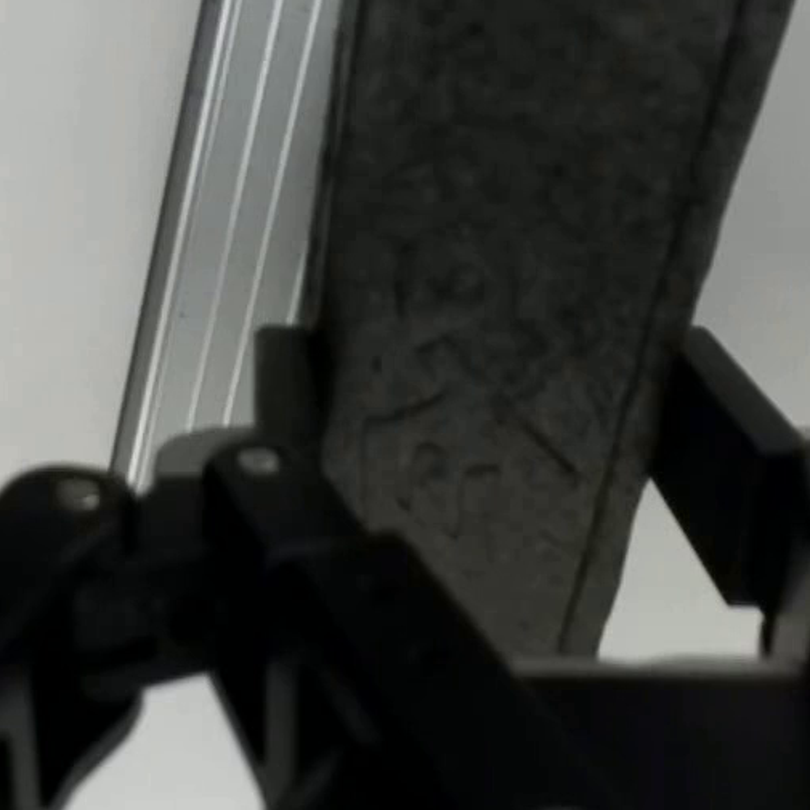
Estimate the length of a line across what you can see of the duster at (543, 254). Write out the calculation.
True size: about 5.2 cm
Opposite edges: (316, 220), (703, 278)
Size in the image = sqrt((703 - 316)^2 + (278 - 220)^2) = 391 px
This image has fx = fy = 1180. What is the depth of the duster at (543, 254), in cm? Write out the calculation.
Distance = focal length * true size / size in the image = 1180 * 5.2 / 391 = 15.7 cm
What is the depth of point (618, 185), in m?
0.15
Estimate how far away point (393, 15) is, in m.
0.15
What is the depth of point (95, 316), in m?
0.38
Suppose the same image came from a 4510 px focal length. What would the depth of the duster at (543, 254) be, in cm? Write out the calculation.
Distance = focal length * true size / size in the image = 4510 * 5.2 / 391 = 60.0 cm
